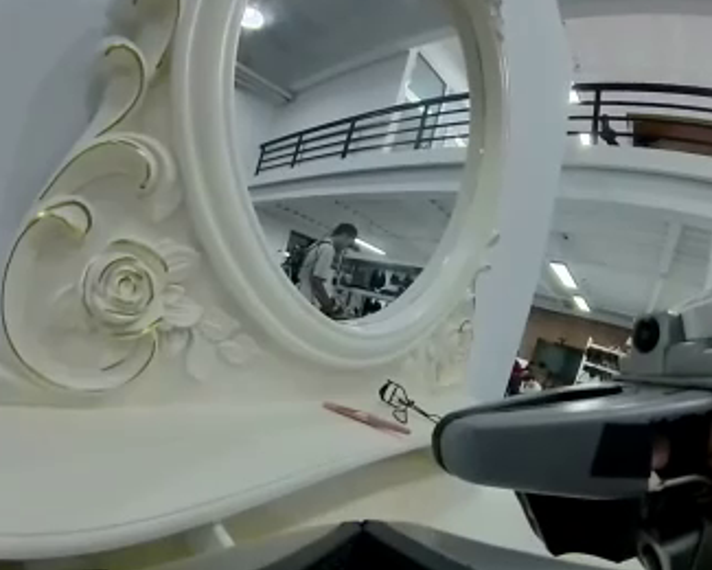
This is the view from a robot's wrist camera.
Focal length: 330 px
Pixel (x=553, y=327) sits 204 inches from the camera.
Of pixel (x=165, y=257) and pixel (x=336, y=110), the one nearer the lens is pixel (x=165, y=257).
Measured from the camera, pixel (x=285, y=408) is 13 inches away.
